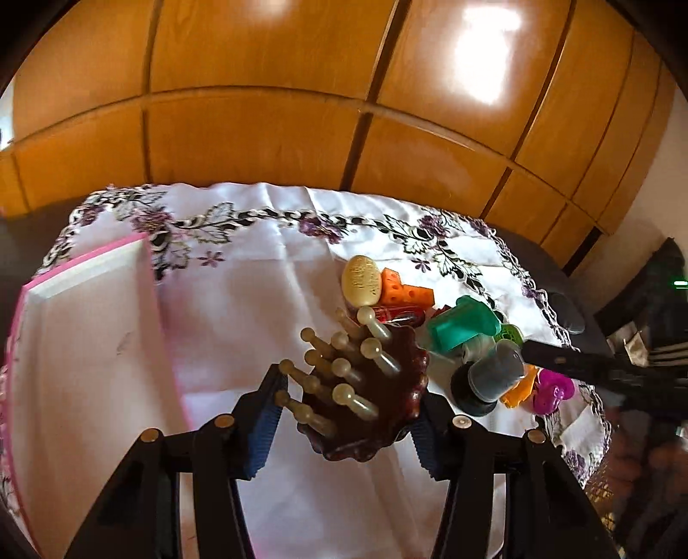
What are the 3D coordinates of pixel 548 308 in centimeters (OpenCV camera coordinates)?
(39.2, 1.5, 38.9)

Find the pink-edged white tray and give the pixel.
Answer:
[87, 345]

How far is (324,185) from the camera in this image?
47.1 centimetres

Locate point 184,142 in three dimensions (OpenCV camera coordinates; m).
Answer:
(-0.267, -0.267, 0.329)

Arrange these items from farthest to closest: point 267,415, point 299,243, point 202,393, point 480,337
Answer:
point 299,243, point 480,337, point 202,393, point 267,415

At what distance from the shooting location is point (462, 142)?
0.44 m

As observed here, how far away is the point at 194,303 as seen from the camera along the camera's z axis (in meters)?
0.21

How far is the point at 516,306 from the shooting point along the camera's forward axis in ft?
1.17

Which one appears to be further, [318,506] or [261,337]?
[261,337]

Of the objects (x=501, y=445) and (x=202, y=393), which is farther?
(x=202, y=393)

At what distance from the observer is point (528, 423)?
21.6 cm

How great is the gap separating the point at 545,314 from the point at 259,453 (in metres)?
0.49

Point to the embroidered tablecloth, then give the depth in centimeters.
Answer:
(259,302), 23.7 centimeters

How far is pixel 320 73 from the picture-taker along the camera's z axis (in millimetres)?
301

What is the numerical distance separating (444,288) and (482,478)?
0.31m

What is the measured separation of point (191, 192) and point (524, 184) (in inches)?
30.36

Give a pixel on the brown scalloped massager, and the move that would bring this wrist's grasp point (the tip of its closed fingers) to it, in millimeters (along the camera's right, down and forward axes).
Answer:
(369, 412), offset (9, 1, -51)

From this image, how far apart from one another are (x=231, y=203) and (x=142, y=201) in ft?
0.49

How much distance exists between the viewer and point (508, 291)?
14.84 inches

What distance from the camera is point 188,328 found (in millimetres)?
197
